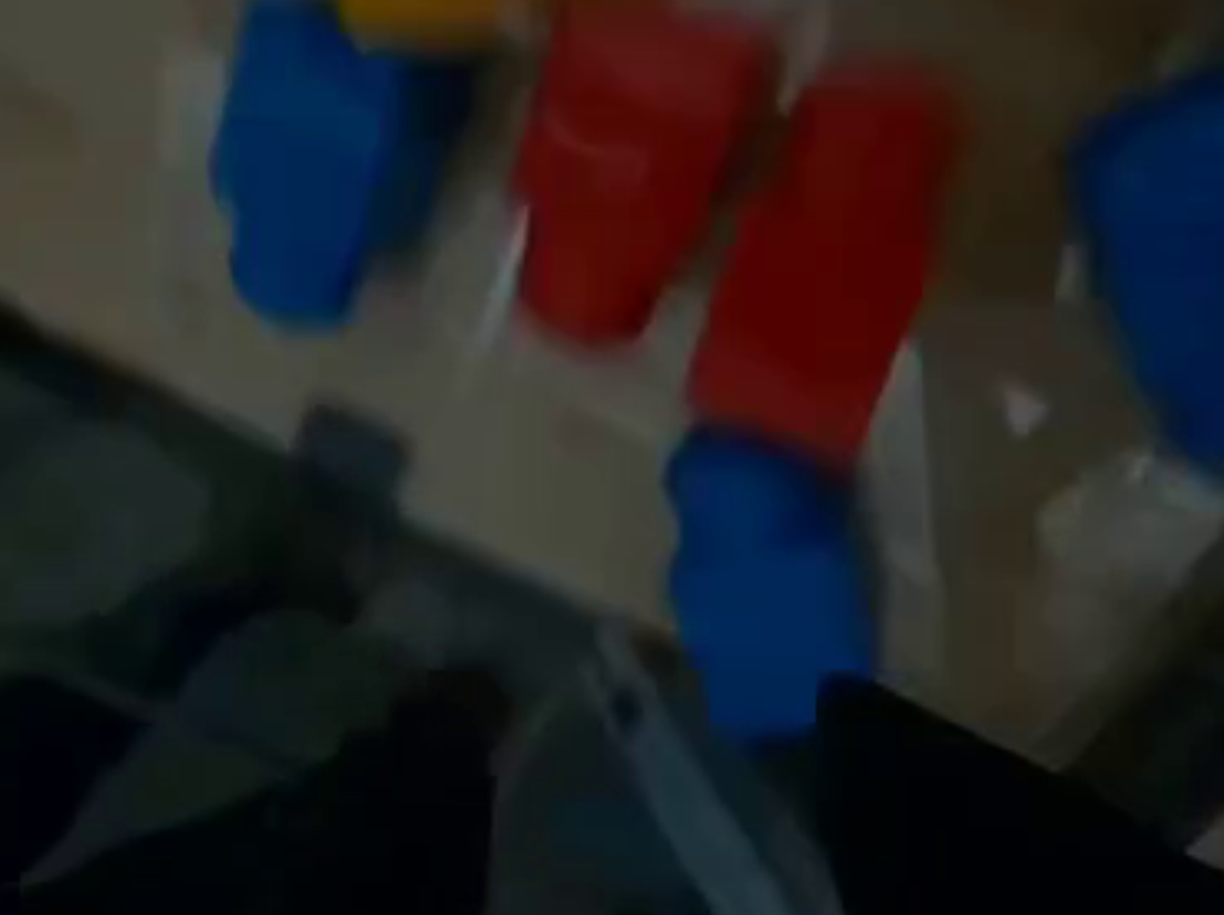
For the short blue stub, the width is 0.038 m.
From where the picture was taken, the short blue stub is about 0.201 m away.
